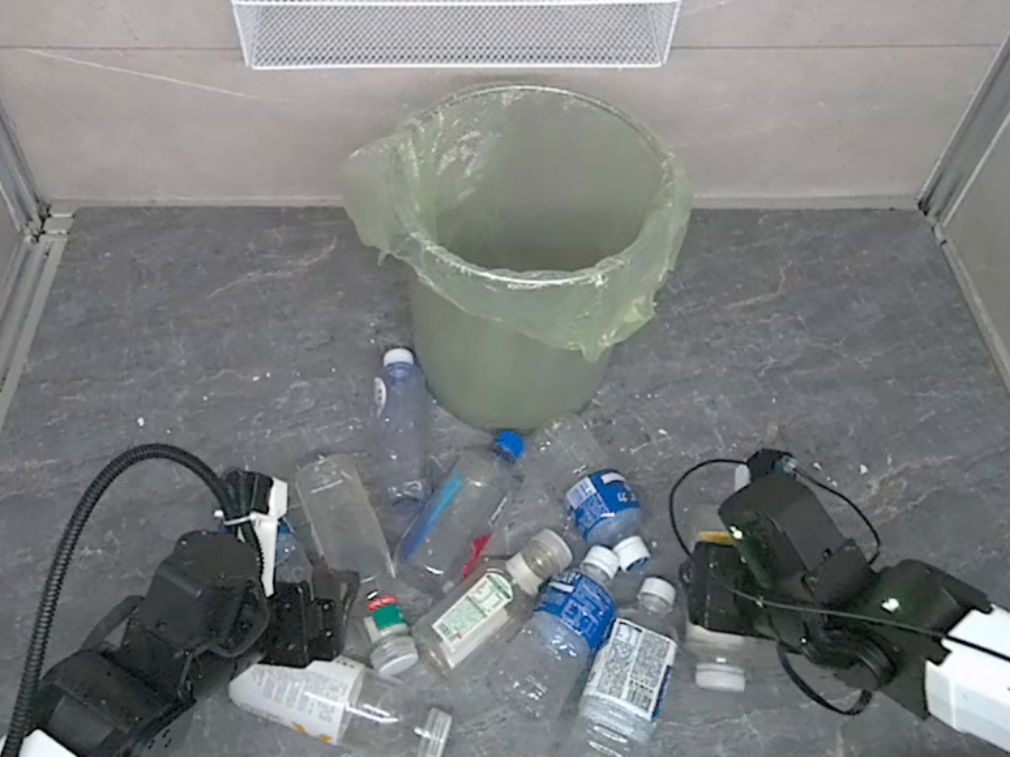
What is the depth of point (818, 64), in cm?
109.6
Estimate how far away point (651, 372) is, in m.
1.075
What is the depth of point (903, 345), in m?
1.099
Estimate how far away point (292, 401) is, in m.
1.045
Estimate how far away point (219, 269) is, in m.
1.169
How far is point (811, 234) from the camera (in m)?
1.206
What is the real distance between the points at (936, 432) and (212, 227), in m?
0.879
